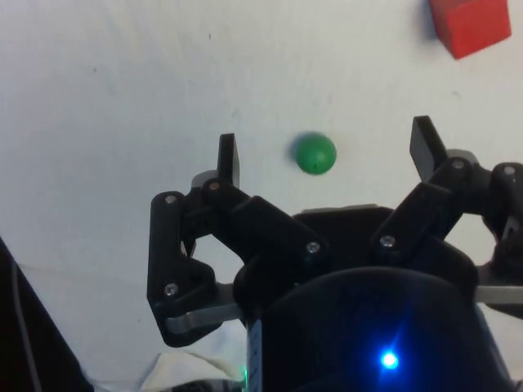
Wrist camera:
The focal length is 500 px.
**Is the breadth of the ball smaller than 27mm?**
Nope

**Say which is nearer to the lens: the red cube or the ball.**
The red cube

